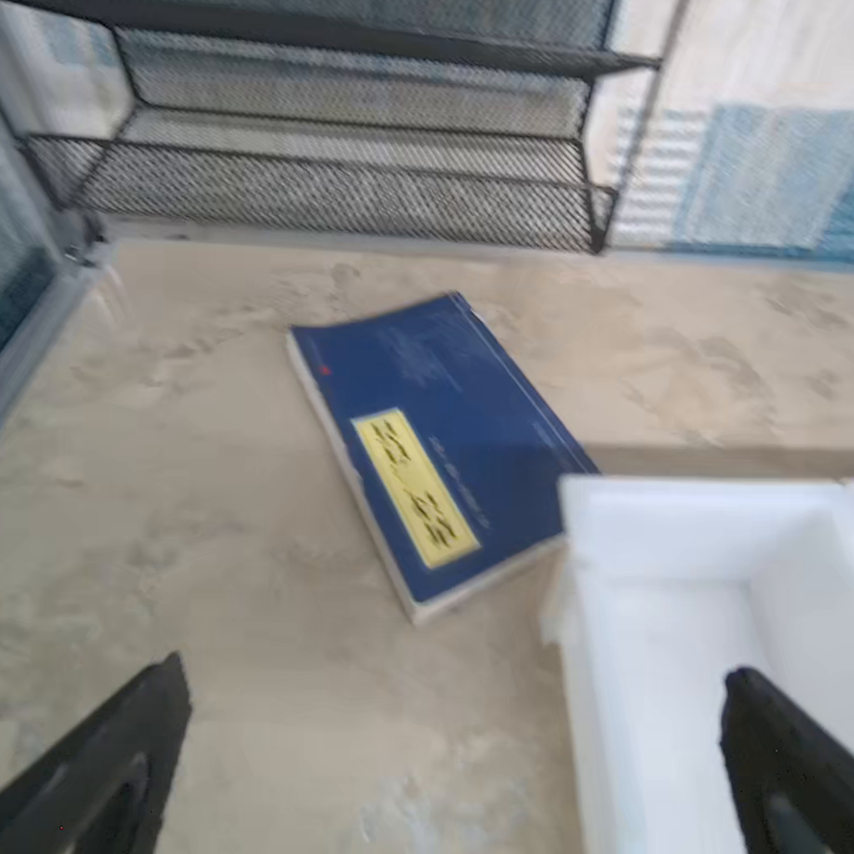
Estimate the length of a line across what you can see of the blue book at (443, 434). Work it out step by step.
Real size ≈ 12.2 cm
Endpoints: (346, 480), (537, 392)
Size in the image = √((537 − 346)² + (480 − 392)²) = 210 px
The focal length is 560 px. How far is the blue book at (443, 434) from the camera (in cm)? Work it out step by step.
Depth = focal length × real size / size in the image = 560 × 12.2 / 210 = 32.5 cm
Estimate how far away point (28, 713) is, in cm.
23.6
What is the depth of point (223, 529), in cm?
29.1
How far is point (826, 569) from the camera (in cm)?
23.0
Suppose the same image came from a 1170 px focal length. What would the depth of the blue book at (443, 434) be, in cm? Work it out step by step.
Depth = focal length × real size / size in the image = 1170 × 12.2 / 210 = 68.0 cm
